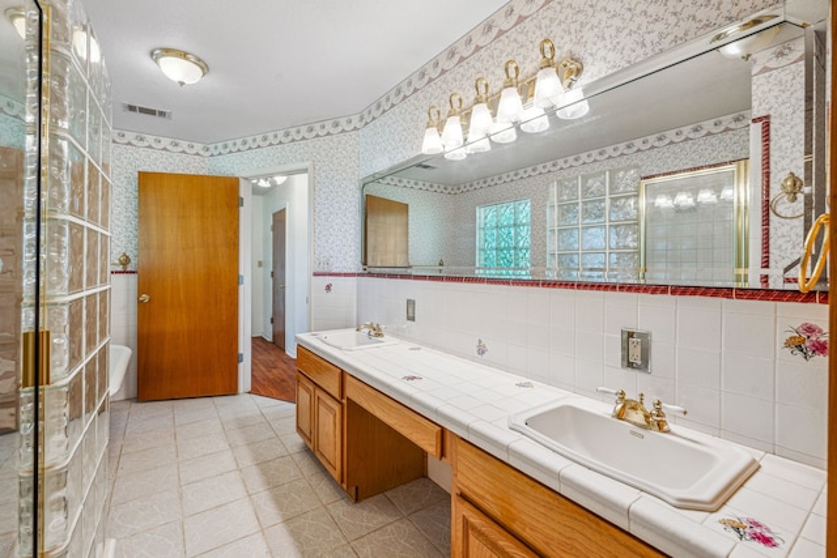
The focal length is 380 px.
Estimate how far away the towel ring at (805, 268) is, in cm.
71.2
